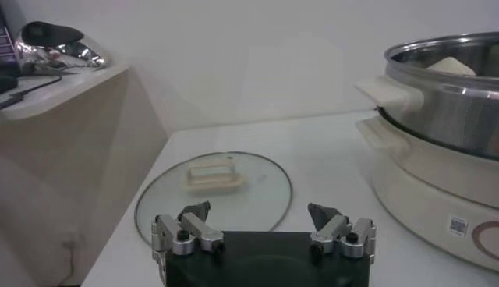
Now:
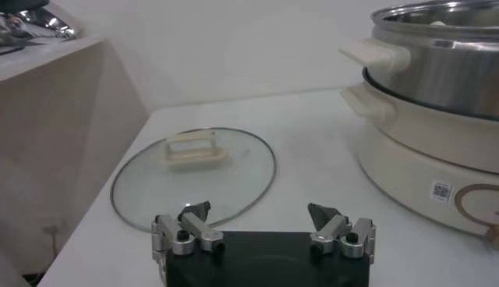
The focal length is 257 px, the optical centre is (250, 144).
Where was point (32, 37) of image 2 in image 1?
[67, 66]
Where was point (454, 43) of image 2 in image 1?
[464, 89]
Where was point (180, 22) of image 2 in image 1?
[201, 51]
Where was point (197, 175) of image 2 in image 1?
[216, 200]
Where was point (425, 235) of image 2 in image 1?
[442, 268]
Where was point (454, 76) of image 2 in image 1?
[466, 118]
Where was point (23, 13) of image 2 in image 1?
[60, 47]
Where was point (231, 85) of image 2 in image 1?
[247, 109]
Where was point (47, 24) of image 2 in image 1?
[80, 55]
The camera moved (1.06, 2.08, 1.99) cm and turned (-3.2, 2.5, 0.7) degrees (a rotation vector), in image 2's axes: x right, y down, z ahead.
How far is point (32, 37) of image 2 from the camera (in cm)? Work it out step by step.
Match in image 1: (67, 66)
Lens distortion: small
With the camera's turn undone = (67, 66) rotated by (3.2, -2.5, -0.7) degrees = (45, 50)
Disparity in x = 45 - 32 = 13 px
Pixels from centre = 45 - 250 = -205 px
Depth = (focal length × move right - pixels from centre × move ahead) / disparity = (257 × 1.06 - (-205) × 1.99) / 13 = (272.42 - (-407.95)) / 13 = 680.37 / 13 = 52.3 cm
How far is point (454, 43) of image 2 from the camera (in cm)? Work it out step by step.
Match in image 1: (464, 89)
Lens distortion: small
With the camera's turn undone = (464, 89) rotated by (3.2, -2.5, -0.7) degrees = (448, 73)
Disparity in y = 73 - 43 = 30 px
Pixels from centre = 73 - 144 = -71 px
Depth = (focal length × move down - pixels from centre × move ahead) / disparity = (257 × 2.08 - (-71) × 1.99) / 30 = (534.56 - (-141.29)) / 30 = 675.85 / 30 = 22.5 cm
